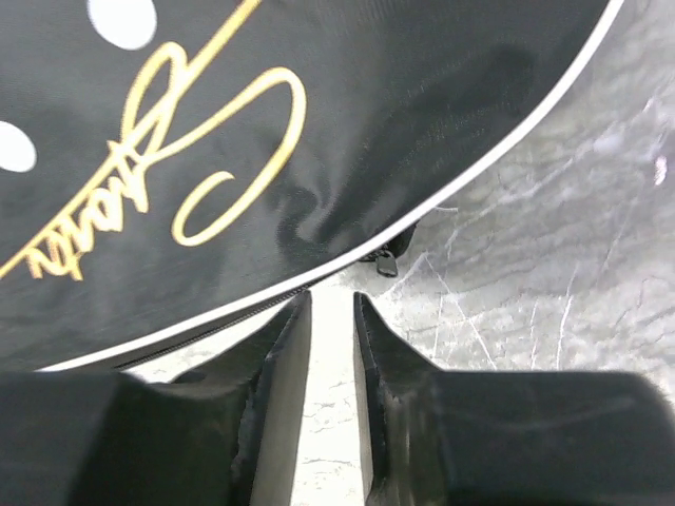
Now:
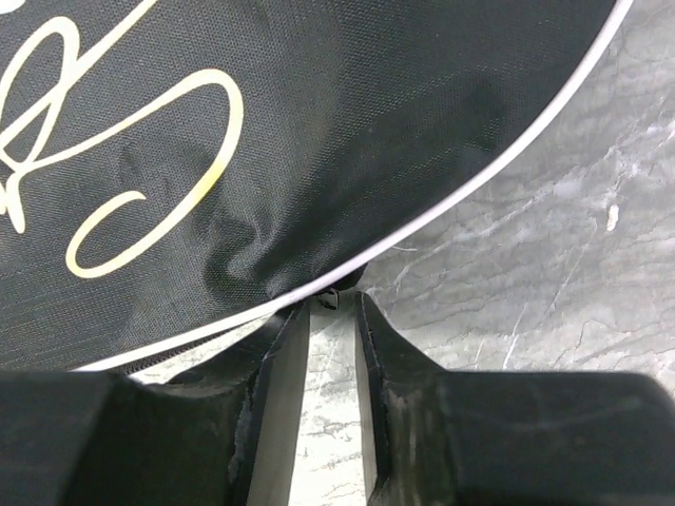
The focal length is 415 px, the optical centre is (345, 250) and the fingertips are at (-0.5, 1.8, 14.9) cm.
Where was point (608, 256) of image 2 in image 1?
[660, 210]
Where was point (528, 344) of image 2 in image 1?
[585, 304]
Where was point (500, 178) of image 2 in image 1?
[538, 140]
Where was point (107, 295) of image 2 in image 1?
[203, 259]
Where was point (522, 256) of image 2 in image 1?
[568, 215]
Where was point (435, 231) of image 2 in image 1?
[479, 195]
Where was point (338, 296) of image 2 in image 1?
[395, 260]
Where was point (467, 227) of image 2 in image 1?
[510, 189]
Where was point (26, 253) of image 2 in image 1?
[146, 228]
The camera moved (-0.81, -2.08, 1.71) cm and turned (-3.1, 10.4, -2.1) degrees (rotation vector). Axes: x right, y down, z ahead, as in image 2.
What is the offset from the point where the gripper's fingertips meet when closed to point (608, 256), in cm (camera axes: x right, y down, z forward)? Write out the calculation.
In image 1: (660, 210)
Lens distortion: small
With the camera's turn undone = (660, 210) rotated by (3.1, -10.4, 2.1) degrees = (557, 202)
Parallax in y = 202 − 256 = -54 px
Pixels from centre = 202 − 250 = -48 px
Depth = (focal length × move down − pixels from centre × move ahead) ÷ parallax = (415 × (-2.08) − (-48) × 1.71) ÷ (-54) = (-863.2 − (-82.08)) ÷ (-54) = -781.12 ÷ (-54) = 14.5 cm
Right of the camera = (x − centre x) × depth ÷ focal length = (608 − 345) × 14.5 ÷ 415 = 9.2 cm
Down from the camera = (y − centre y) × depth ÷ focal length = (256 − 250) × 14.5 ÷ 415 = 0.2 cm
From the fingertips = (right, down, depth) − fingertips = (9.2, 0.2, 14.5) − (-0.5, 1.8, 14.9) = (9.7, -1.6, -0.4) cm
Between the fingers? no
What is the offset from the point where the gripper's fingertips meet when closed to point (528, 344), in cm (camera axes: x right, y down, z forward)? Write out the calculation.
In image 1: (585, 304)
Lens distortion: small
With the camera's turn undone = (585, 304) rotated by (3.1, -10.4, 2.1) degrees = (491, 285)
Parallax in y = 285 − 344 = -59 px
Pixels from centre = 285 − 250 = 35 px
Depth = (focal length × move down − pixels from centre × move ahead) ÷ parallax = (415 × (-2.08) − 35 × 1.71) ÷ (-59) = (-863.2 − 59.85) ÷ (-59) = -923.05 ÷ (-59) = 15.6 cm
Right of the camera = (x − centre x) × depth ÷ focal length = (528 − 345) × 15.6 ÷ 415 = 6.9 cm
Down from the camera = (y − centre y) × depth ÷ focal length = (344 − 250) × 15.6 ÷ 415 = 3.5 cm
From the fingertips = (right, down, depth) − fingertips = (6.9, 3.5, 15.6) − (-0.5, 1.8, 14.9) = (7.4, 1.7, 0.7) cm
Between the fingers? no
